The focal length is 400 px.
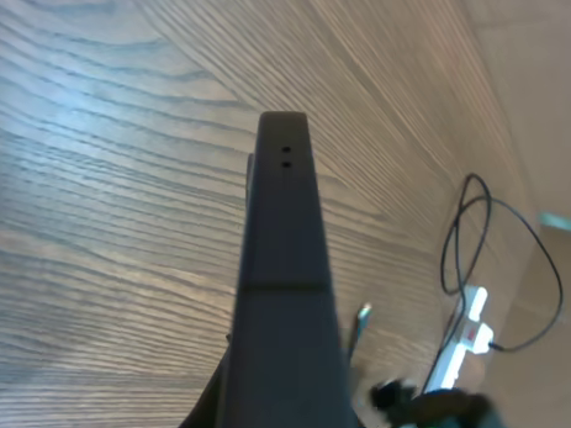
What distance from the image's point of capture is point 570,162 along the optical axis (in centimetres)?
69.6

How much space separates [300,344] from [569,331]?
111.7cm

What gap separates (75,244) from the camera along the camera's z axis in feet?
0.698

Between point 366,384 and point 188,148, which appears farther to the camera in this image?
point 366,384

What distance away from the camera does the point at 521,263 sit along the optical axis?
964mm

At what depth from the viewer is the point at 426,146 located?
0.471 m

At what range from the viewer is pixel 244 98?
0.269 metres

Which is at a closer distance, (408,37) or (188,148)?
(188,148)

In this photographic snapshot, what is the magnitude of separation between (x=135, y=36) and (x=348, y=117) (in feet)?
0.647

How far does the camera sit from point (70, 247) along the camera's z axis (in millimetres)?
212

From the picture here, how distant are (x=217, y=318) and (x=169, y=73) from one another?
0.176 m

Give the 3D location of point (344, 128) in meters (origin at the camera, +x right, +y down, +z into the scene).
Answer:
(0.052, -0.075, 0.354)

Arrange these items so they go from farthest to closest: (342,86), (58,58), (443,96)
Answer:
(443,96), (342,86), (58,58)

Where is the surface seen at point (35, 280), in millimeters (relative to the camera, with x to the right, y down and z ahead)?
(-129, 34, 203)

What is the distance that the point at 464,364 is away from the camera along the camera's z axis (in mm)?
836

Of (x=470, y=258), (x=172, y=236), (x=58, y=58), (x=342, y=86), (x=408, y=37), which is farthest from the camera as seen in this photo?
(x=470, y=258)

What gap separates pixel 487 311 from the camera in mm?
860

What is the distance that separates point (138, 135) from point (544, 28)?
0.461 meters

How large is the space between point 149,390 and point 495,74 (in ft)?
1.867

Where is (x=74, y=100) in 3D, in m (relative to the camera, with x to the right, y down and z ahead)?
(-0.104, -0.056, 0.195)

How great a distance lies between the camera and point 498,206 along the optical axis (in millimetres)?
731

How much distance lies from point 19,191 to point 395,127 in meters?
0.337

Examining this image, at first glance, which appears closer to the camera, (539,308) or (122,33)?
(122,33)
